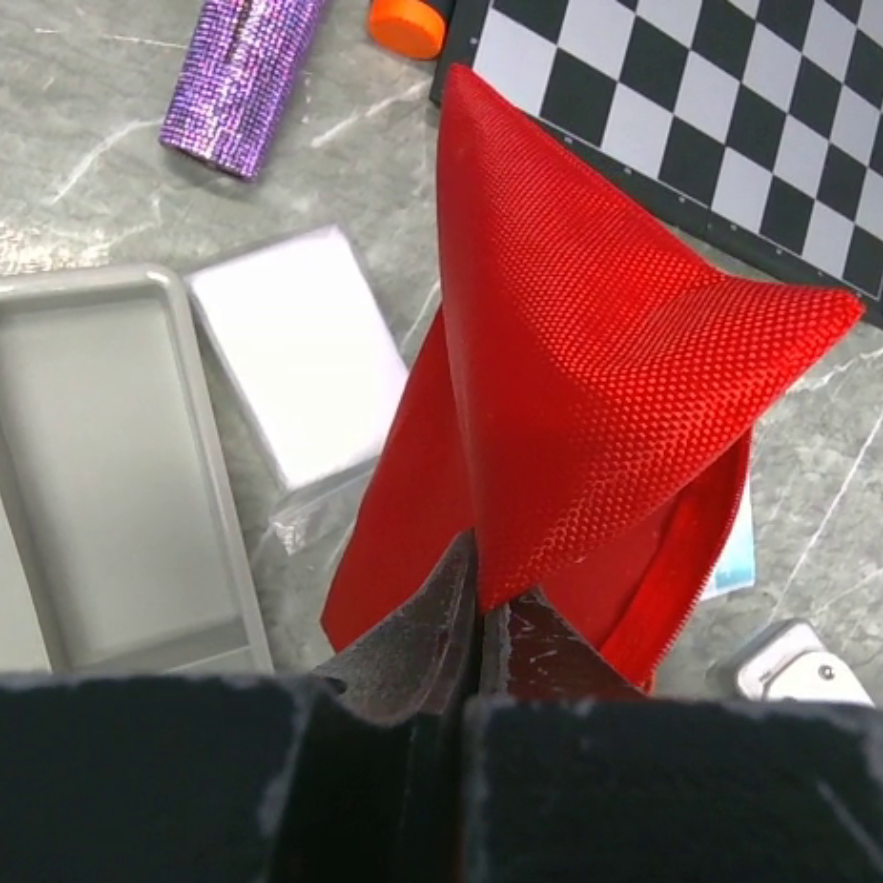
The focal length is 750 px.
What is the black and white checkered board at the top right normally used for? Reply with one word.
Calibration
To pick up the white box seen at (300, 351), how wide is it across in inches? Tell me briefly.
The white box seen at (300, 351): about 2.6 inches.
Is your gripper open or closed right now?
Closed on something
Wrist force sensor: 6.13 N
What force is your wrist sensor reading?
6.13 N
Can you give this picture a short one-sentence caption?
A robot gripper holds a red fabric pouch above a grey marbled surface scattered with various items.
The white box seen at (300, 351): how long in inches? Tell me briefly.
3.6 inches or so.
